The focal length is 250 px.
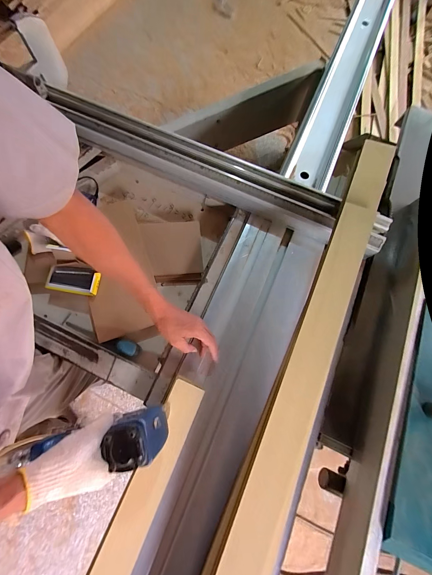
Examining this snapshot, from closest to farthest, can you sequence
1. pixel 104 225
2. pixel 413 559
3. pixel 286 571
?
pixel 104 225
pixel 413 559
pixel 286 571

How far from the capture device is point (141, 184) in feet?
2.467

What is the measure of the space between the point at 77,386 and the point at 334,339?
716 millimetres

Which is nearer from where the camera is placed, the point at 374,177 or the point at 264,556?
the point at 264,556

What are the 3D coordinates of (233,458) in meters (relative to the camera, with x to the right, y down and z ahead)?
(0.033, 0.337, 0.524)

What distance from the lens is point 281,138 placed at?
1793 millimetres

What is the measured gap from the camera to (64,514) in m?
1.128

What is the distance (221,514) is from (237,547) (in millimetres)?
70

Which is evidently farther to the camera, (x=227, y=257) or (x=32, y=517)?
(x=32, y=517)

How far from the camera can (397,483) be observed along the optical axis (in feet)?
1.644

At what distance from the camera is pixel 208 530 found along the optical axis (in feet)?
1.620

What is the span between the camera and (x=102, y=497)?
3.816 feet

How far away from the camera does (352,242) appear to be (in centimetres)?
51.3

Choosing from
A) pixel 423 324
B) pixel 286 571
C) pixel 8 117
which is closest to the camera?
pixel 8 117

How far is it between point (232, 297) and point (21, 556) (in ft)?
5.050

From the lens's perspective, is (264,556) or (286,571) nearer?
(264,556)

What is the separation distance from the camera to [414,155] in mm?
771

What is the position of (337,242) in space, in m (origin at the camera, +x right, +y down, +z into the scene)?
(0.236, -0.092, 0.510)

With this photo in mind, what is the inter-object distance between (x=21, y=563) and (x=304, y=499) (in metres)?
1.291

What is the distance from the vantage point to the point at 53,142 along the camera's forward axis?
0.899 ft

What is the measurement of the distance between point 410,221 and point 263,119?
0.989 meters

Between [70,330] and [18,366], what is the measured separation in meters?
0.294

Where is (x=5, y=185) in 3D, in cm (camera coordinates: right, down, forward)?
(-20.8, -10.3, 23.2)
